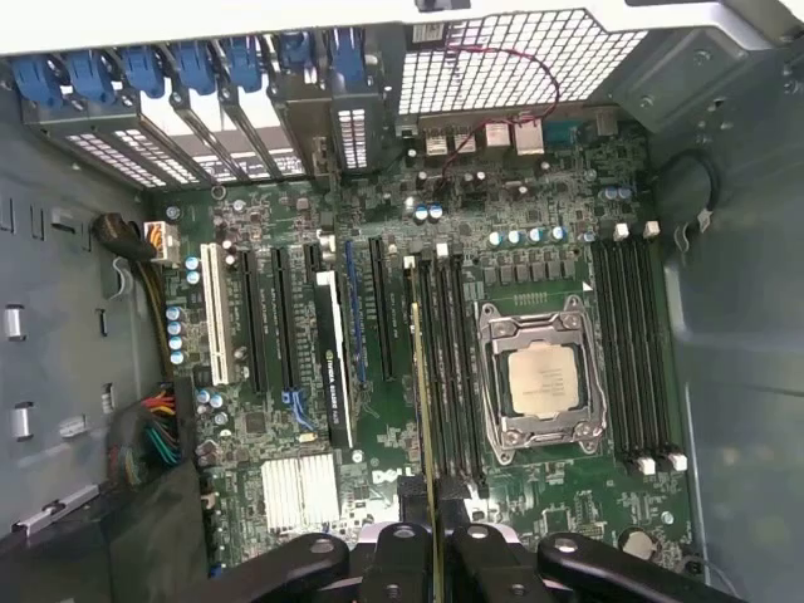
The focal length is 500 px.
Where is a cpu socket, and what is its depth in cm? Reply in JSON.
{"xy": [540, 382], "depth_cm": 31.3}
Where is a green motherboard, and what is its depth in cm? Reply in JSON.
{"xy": [504, 206], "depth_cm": 32.4}
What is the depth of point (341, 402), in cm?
24.4
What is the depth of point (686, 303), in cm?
31.4
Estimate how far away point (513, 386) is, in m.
0.31
